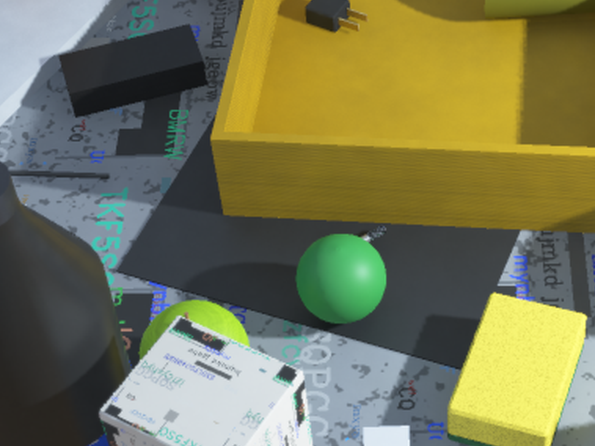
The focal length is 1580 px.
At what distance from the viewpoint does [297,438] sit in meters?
0.763

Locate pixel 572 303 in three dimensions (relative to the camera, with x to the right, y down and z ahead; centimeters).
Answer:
(17.9, 5.3, 102.3)

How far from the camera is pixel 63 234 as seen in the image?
75.0 cm

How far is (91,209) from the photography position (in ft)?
3.655

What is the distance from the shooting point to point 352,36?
3.954 feet

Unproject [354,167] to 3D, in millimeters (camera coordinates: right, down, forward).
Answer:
(37, -37, 1043)

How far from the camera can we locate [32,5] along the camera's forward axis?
1.242m

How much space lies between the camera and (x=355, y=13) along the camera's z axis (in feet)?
3.961

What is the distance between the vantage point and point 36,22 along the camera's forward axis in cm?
122.7

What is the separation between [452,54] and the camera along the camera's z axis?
46.60 inches

